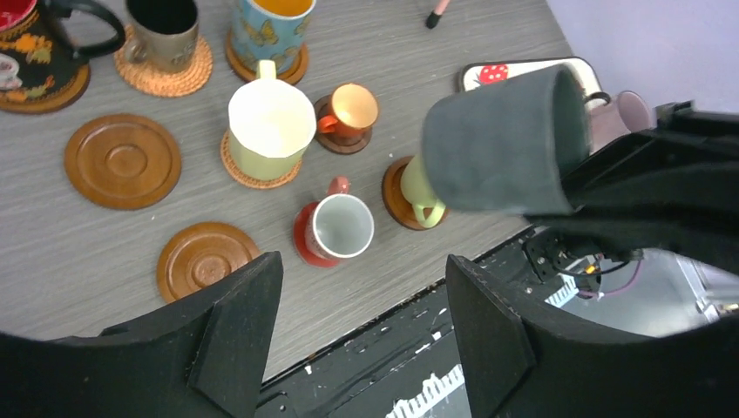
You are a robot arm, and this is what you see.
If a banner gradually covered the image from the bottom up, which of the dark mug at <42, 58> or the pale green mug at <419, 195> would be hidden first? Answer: The pale green mug.
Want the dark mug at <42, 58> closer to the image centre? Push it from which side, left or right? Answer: Left.
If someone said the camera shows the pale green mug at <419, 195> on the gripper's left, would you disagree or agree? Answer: Disagree.
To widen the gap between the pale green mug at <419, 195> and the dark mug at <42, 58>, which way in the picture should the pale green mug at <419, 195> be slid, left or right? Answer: Right.
